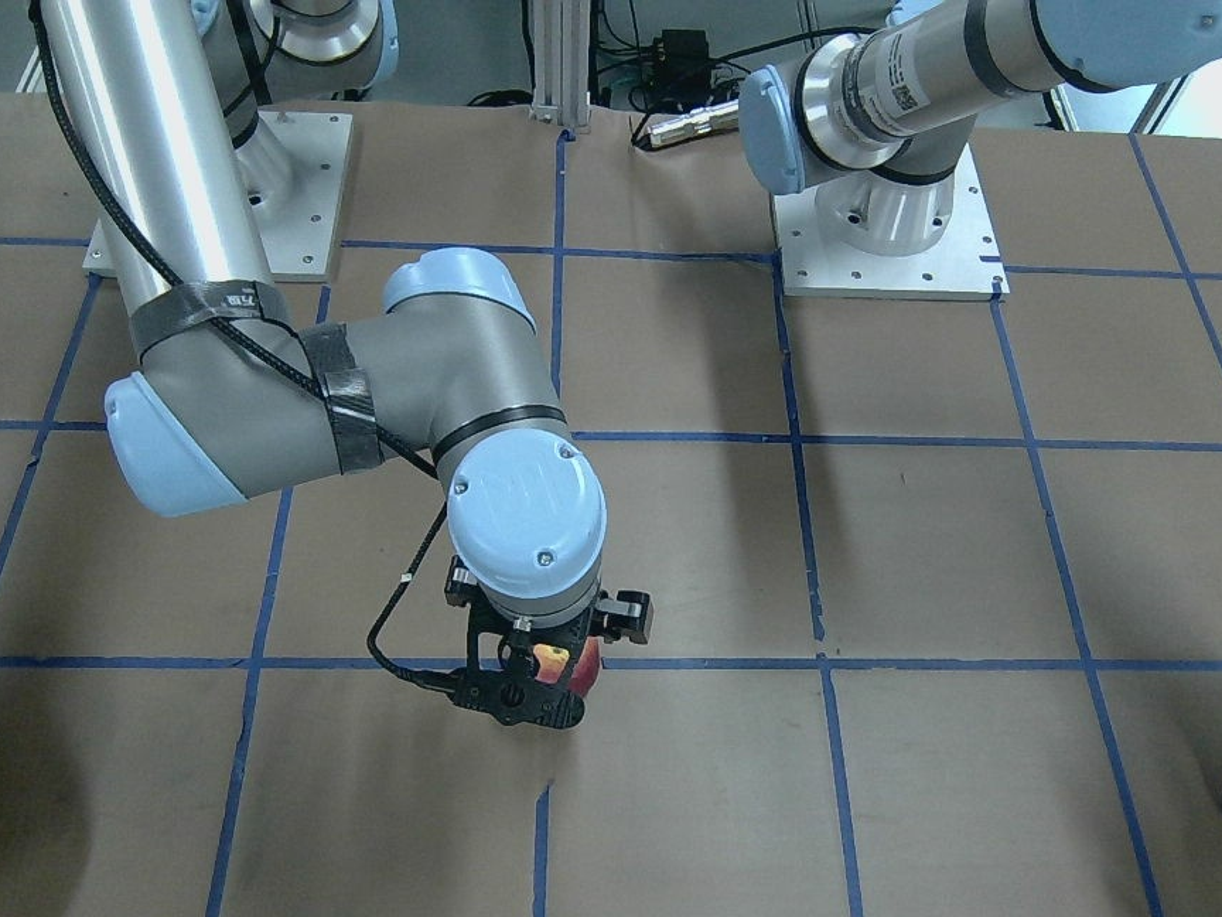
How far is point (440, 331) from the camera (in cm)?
52.1
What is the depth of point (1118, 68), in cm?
56.9
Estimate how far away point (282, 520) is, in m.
0.910
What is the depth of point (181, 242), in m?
0.493
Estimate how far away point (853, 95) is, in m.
0.824
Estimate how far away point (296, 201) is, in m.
1.090
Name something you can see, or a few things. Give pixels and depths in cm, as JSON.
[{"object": "aluminium frame post", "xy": [560, 31], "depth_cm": 109.2}]
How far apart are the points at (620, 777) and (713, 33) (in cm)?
206.1
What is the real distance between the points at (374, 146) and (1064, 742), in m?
0.974
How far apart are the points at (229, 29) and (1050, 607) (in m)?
0.925
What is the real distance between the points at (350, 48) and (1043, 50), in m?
0.618
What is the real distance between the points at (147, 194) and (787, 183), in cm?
59.9
